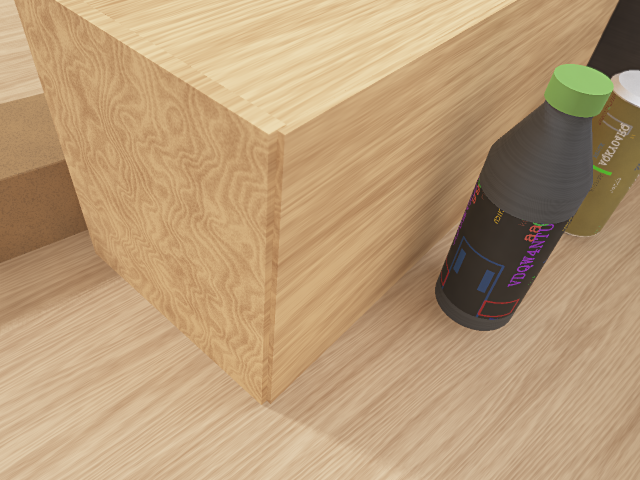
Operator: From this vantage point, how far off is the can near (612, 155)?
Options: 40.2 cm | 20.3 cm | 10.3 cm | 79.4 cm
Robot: 40.2 cm
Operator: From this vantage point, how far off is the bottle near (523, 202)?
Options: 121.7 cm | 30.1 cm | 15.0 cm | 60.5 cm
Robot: 30.1 cm
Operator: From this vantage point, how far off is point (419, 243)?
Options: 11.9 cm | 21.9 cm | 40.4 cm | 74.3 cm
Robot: 40.4 cm
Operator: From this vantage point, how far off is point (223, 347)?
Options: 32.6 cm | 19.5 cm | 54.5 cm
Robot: 32.6 cm
